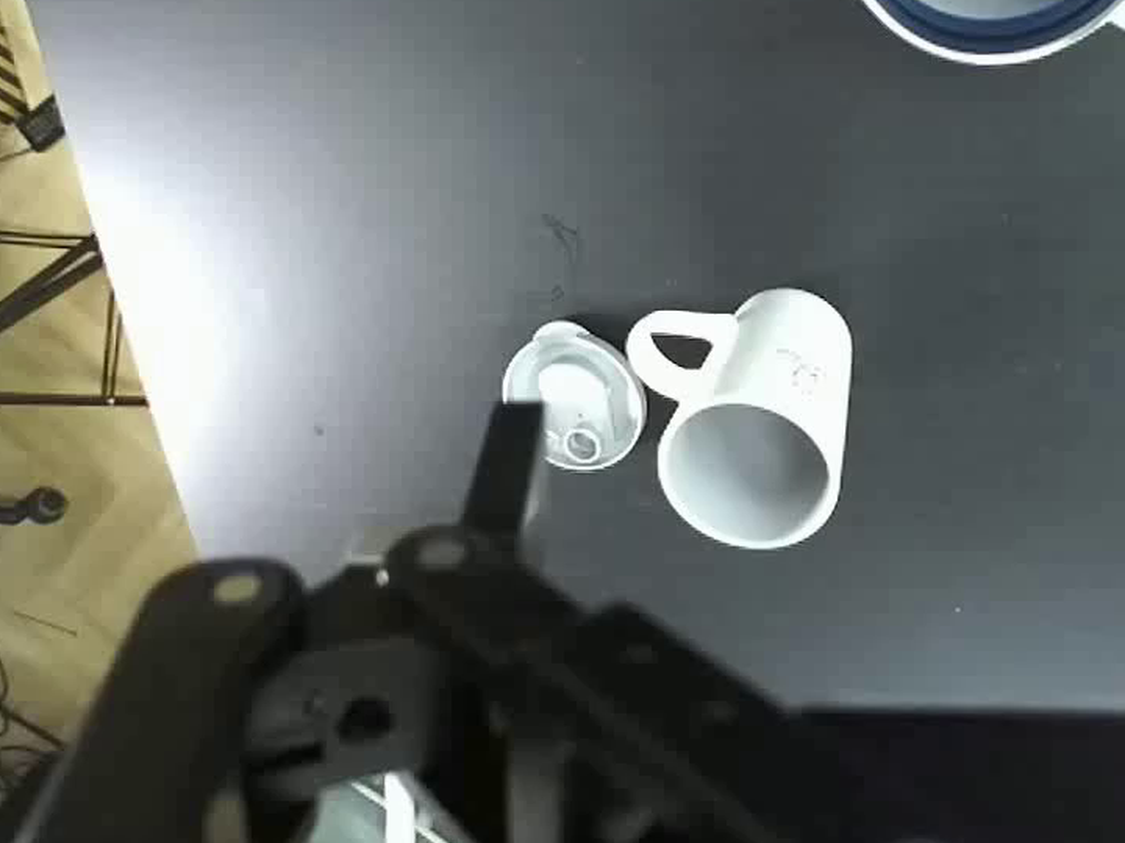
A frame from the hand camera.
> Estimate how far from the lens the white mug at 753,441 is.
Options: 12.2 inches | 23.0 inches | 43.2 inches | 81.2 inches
23.0 inches
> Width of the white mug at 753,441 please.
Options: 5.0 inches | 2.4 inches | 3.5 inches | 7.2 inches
3.5 inches
